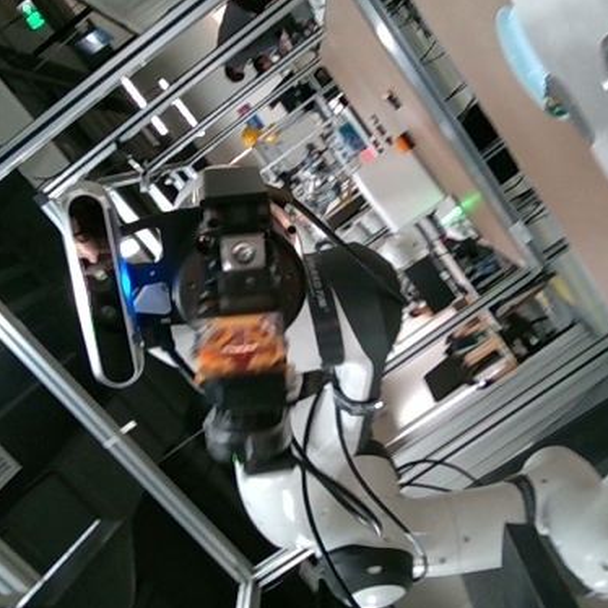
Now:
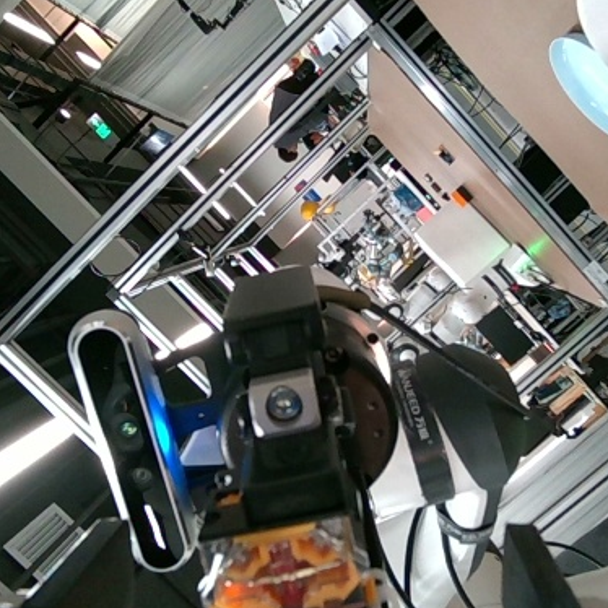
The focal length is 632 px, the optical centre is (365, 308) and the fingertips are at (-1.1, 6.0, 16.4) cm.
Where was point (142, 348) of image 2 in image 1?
[115, 216]
